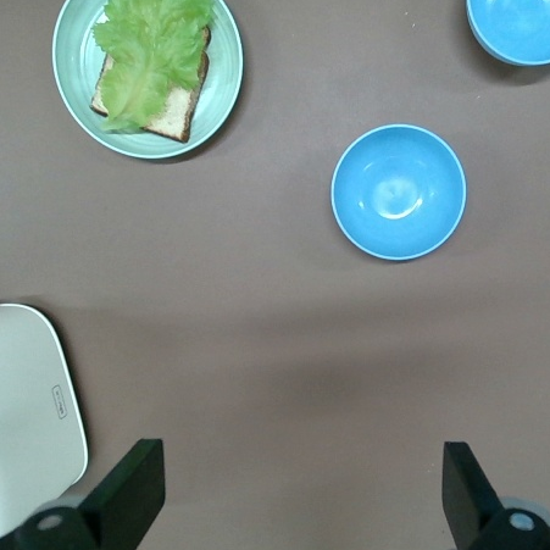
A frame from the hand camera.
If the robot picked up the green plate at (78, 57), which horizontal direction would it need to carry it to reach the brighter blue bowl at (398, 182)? right
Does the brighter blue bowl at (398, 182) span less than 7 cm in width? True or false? False
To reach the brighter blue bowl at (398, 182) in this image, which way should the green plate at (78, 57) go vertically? down
